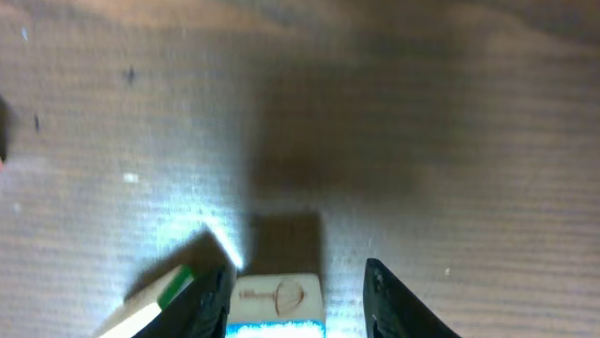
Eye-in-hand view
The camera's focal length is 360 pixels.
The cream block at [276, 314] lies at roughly 10.2 cm from the camera.
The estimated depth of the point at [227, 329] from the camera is 9.7 cm.
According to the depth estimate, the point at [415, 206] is 12.7 cm from the camera.
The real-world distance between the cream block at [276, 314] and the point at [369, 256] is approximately 4.2 cm.
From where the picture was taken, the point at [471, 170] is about 12.5 cm away.
